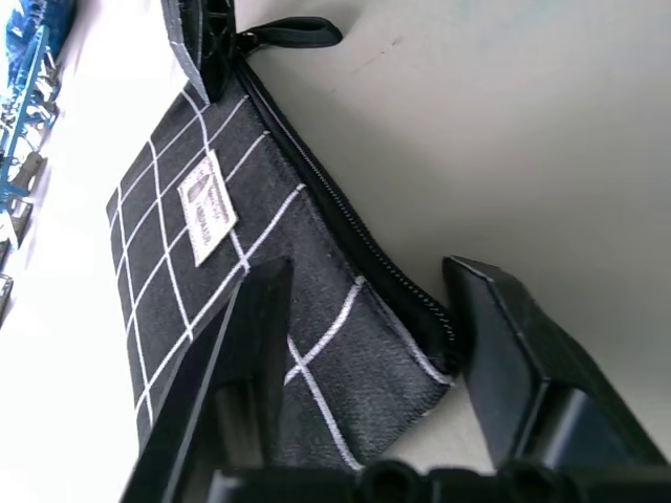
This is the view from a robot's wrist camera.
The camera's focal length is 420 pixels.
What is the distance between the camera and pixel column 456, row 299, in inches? In camera coordinates, pixel column 456, row 299 has a depth of 3.8 inches.
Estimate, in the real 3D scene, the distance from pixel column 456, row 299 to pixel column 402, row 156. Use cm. As the crow flies, pixel column 456, row 299 to pixel column 402, row 156 is 4.8 centimetres.
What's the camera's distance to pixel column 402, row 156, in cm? Measured from the camera, pixel column 402, row 156 is 12.3 centimetres away.
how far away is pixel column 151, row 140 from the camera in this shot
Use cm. The camera is separated from pixel column 151, row 140 by 23.0 centimetres.
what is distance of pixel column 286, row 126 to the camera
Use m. From the viewpoint of this photo, pixel column 286, row 126 is 0.152 metres away.
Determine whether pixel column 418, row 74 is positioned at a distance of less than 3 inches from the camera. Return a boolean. false
